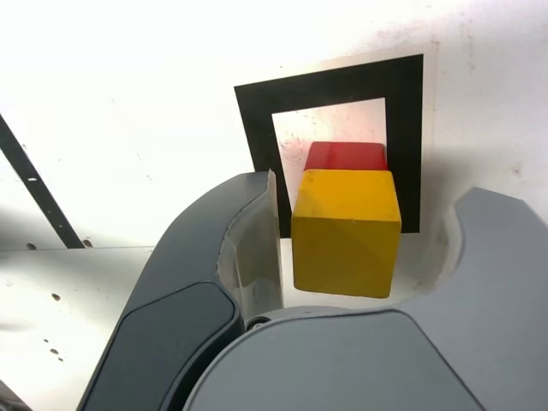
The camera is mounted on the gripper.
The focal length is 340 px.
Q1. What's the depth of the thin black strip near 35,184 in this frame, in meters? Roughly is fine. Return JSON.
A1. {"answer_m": 0.26}

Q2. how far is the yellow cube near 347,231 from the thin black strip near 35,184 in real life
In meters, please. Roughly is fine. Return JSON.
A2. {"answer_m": 0.25}

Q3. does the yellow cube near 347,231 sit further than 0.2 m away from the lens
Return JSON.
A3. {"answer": false}

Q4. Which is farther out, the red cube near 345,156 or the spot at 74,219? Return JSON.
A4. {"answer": "spot at 74,219"}

